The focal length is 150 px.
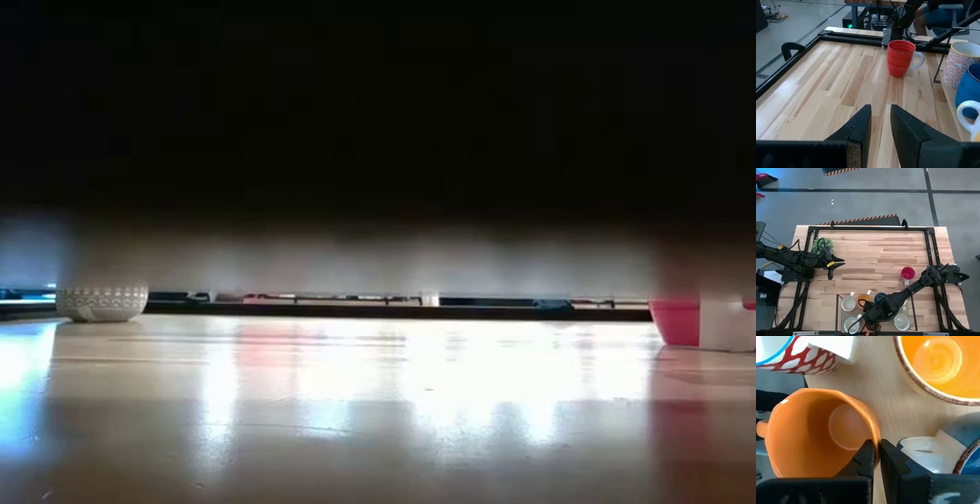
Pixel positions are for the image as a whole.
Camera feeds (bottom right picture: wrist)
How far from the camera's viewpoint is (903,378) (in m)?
0.182

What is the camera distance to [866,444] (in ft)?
0.314

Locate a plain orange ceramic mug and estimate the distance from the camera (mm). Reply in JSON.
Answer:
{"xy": [820, 431], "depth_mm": 154}

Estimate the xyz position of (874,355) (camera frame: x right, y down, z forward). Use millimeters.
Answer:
(8, -77, 183)

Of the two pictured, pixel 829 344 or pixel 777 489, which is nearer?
pixel 777 489

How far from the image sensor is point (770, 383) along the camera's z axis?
112.0cm

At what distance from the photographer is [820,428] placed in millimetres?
154

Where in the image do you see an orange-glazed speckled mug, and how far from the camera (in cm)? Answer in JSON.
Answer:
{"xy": [953, 364], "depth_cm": 16.2}

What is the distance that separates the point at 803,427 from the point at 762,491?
10.5cm

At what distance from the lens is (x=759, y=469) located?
1.284 m

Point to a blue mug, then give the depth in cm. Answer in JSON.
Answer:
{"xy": [978, 445], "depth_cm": 8.3}

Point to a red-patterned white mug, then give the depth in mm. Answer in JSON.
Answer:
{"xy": [790, 355], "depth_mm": 98}

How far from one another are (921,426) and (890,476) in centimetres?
12.7

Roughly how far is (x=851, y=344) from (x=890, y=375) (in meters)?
0.089

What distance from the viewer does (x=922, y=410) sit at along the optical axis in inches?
7.21

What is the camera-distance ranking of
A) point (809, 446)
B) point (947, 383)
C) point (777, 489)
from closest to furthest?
1. point (777, 489)
2. point (809, 446)
3. point (947, 383)

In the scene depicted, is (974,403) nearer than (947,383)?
Yes

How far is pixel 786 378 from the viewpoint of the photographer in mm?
1090

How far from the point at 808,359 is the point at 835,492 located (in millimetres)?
111

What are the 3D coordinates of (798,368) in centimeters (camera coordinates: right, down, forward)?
(-5.6, -4.2, 12.1)

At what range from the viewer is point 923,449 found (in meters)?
0.135
